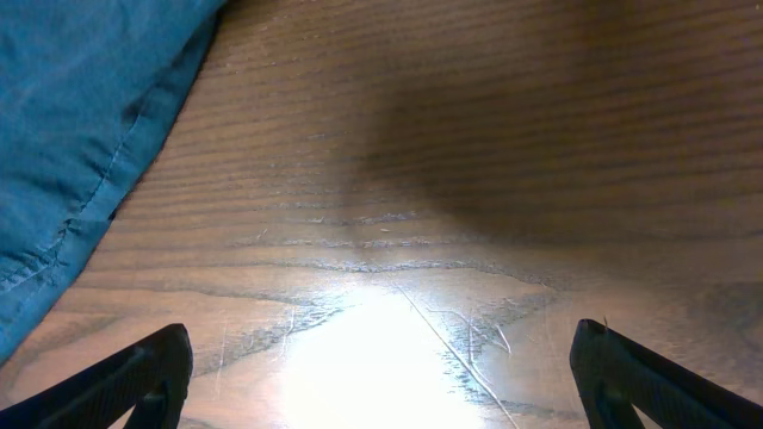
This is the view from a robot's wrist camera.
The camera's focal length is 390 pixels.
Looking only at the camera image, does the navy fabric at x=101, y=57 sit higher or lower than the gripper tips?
Higher
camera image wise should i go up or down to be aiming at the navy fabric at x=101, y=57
Up
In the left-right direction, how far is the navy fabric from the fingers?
Left by 0.126 metres
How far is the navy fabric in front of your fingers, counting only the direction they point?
About 0.115 metres
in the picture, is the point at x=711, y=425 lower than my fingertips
Yes
